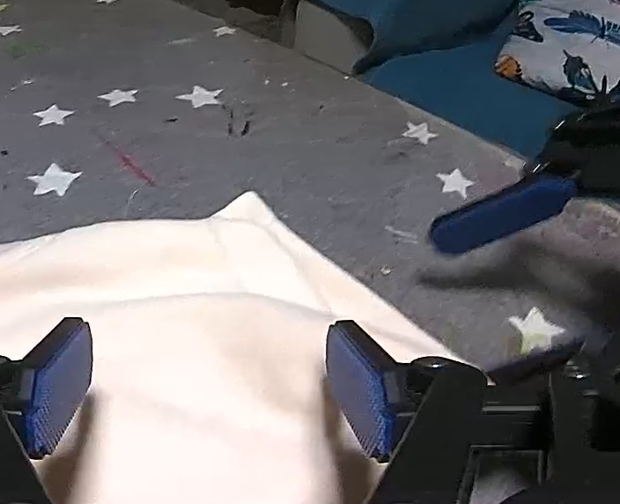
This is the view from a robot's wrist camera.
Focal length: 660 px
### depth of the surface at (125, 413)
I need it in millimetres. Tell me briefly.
In camera coordinates, the surface at (125, 413) has a depth of 176 millimetres.

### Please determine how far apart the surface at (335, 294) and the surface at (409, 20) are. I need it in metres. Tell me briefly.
From the surface at (335, 294) to the surface at (409, 20) it is 1.102 metres.

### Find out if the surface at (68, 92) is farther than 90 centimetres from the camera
no

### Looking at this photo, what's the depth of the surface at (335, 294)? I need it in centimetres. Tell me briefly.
Measured from the camera, the surface at (335, 294) is 24.1 centimetres away.

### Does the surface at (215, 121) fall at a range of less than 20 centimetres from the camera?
no

